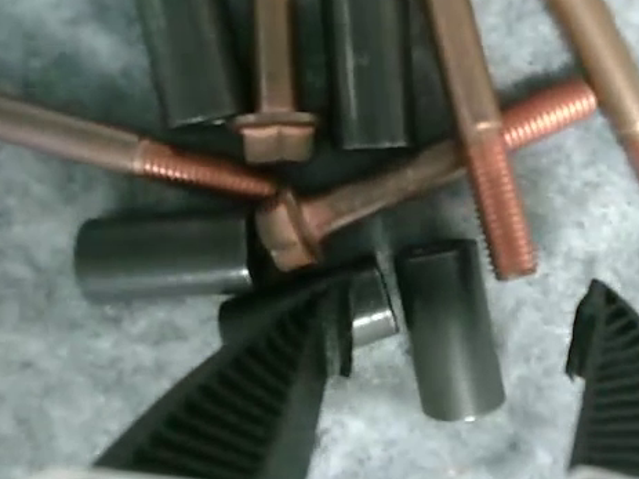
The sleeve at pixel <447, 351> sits 124 millimetres from the camera.
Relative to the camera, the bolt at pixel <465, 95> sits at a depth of 118 millimetres.
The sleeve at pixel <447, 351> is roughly 17 millimetres across.
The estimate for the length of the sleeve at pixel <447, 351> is 36 millimetres.
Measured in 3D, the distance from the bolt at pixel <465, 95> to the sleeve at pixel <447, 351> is 51 millimetres.
